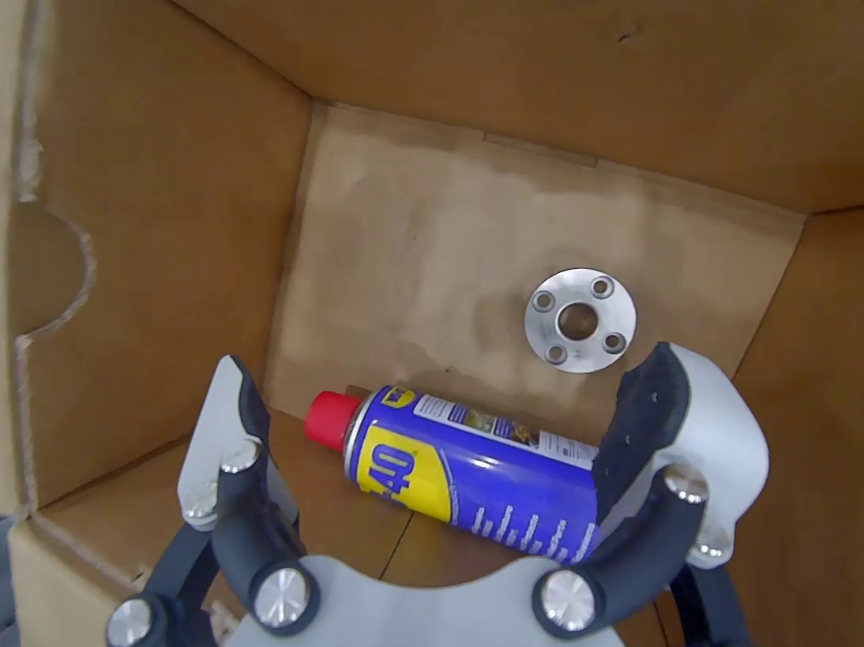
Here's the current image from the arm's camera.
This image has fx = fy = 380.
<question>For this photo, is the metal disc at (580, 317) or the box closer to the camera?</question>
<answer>metal disc</answer>
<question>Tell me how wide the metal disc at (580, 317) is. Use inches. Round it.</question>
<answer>2</answer>
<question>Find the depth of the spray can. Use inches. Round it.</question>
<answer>7</answer>
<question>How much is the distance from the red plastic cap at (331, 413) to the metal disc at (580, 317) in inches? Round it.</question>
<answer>6</answer>
